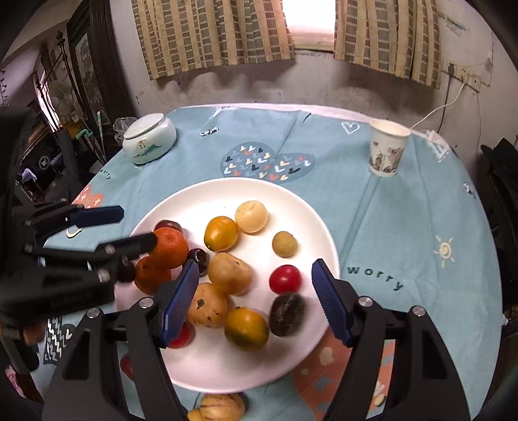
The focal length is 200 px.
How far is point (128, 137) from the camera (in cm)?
35.4
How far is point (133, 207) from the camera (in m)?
0.303
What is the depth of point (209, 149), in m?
0.388
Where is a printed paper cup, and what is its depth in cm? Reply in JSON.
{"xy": [388, 148], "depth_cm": 24.2}
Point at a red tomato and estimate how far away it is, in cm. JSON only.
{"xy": [285, 278], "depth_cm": 17.4}
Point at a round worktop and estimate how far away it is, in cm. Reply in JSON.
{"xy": [405, 227], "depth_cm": 21.3}
